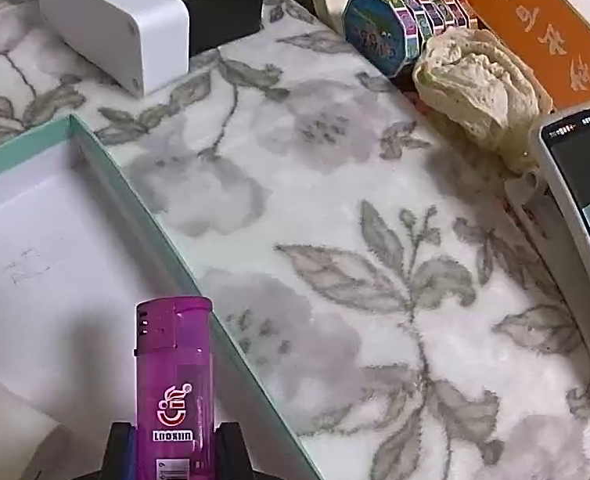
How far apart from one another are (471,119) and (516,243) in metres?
0.064

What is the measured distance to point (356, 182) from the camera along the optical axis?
0.221 metres

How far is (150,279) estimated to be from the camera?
0.581 ft

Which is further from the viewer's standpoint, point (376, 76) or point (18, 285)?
point (376, 76)

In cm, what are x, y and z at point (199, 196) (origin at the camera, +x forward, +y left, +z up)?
(20.4, 4.0, 1.9)

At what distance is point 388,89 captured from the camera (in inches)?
10.32

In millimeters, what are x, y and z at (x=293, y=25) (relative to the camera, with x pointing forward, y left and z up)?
(282, -6, 134)

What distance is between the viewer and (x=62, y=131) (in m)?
0.184

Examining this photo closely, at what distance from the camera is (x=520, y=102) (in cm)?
23.6

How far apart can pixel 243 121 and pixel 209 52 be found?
0.194ft

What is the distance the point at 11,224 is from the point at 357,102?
0.183 metres

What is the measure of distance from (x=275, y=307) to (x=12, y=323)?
0.338ft

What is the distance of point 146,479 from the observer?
0.098 meters

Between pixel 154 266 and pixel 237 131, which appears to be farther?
pixel 237 131

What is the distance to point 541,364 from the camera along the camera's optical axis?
19.3cm

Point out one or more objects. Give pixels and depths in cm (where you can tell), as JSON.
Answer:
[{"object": "purple lighter", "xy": [174, 395], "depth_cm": 10.8}, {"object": "orange box", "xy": [548, 10]}]

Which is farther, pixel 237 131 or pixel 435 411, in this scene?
pixel 237 131

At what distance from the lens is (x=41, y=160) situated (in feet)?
0.610
